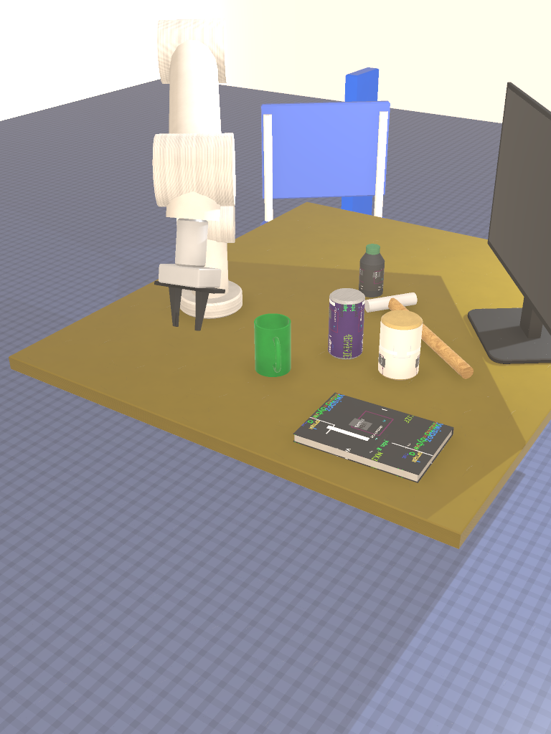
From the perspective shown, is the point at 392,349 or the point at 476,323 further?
the point at 476,323

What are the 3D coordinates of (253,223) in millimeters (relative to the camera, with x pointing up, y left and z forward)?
(709, 108, 4211)

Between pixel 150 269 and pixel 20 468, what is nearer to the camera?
pixel 20 468

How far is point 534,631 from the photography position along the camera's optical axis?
6.290ft

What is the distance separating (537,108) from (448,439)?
642 mm

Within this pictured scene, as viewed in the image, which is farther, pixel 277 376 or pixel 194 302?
pixel 194 302

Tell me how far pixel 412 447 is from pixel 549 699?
0.790 metres

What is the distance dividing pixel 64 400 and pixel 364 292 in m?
1.322

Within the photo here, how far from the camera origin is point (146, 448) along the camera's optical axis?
255.0 centimetres

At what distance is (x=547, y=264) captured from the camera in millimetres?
1510

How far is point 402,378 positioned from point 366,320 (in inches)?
9.82

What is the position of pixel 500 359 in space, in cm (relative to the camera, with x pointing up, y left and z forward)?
(1.4, -42.0, 158.6)

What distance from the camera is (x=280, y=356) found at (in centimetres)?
149.4

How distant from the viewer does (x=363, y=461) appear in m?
1.317

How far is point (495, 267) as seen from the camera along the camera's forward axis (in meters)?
1.987

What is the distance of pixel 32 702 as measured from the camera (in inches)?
69.42

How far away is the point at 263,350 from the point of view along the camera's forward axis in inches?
60.26
